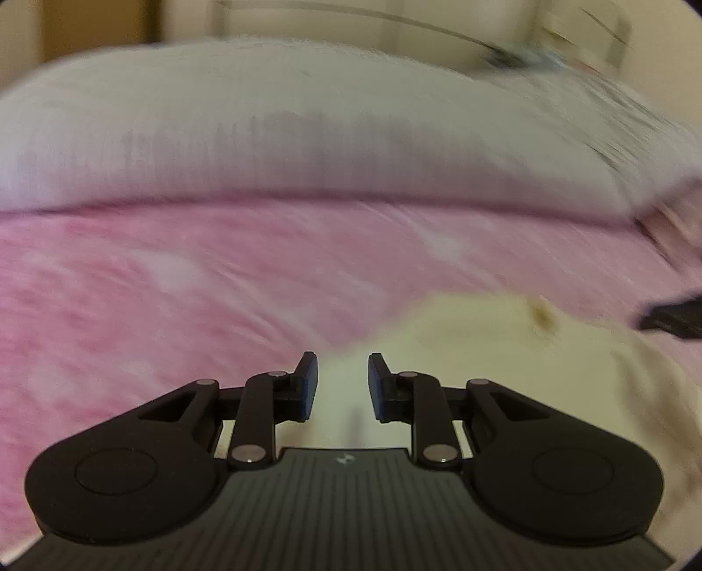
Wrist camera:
Range to the point at (143, 424), in cm?
6.4
Range to the point at (599, 202), in cm?
41.7
Range to the point at (190, 365), in cm?
17.8
